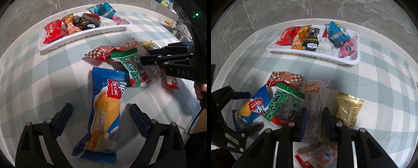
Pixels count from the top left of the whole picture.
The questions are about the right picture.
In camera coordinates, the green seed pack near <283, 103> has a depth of 11.8 cm.
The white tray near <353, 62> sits 13.5 cm from the camera.
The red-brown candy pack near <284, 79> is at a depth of 14.3 cm.
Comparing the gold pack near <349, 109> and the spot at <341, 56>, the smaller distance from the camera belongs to the gold pack near <349, 109>.
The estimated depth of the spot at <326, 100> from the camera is 13.8 cm.
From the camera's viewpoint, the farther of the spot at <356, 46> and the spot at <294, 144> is the spot at <356, 46>.
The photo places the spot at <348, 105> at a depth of 10.8 cm.
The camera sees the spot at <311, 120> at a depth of 11.6 cm.
